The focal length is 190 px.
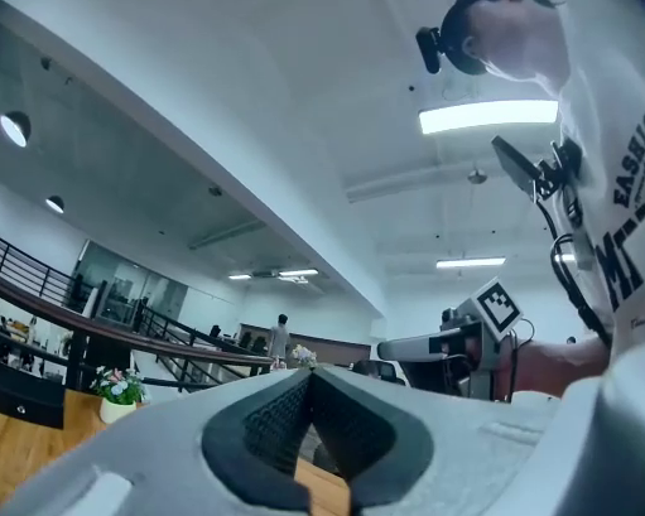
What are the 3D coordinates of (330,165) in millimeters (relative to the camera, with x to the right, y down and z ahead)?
(117, -1363, 2704)

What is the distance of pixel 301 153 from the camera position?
216.6 centimetres

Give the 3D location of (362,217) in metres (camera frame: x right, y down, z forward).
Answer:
(0.743, -0.751, 3.479)

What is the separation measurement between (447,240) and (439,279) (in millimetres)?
1278

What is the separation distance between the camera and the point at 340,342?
493.9 centimetres

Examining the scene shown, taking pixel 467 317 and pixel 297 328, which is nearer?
pixel 467 317

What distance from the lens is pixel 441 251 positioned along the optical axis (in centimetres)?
386.2

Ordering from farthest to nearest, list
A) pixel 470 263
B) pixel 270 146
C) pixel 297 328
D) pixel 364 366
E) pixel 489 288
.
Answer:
pixel 297 328 > pixel 470 263 > pixel 270 146 > pixel 364 366 > pixel 489 288

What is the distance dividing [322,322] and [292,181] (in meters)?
4.30

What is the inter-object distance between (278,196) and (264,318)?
5.05 metres

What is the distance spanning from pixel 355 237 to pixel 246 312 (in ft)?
15.75

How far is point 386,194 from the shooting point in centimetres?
279.4

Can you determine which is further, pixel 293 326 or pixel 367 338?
pixel 293 326

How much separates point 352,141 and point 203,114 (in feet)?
6.21

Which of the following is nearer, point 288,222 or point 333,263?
point 288,222

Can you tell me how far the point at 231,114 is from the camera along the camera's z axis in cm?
132.1

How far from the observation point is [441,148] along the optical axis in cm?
211.5

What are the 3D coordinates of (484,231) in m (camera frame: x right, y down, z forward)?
(3.097, -0.570, 3.078)

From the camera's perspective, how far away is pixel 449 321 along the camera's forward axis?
9.28 inches

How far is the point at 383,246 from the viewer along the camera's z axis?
415.7 centimetres

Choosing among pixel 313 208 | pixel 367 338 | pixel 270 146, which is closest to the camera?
pixel 270 146

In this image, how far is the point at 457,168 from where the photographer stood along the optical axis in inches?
85.32

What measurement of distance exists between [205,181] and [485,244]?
18.892ft
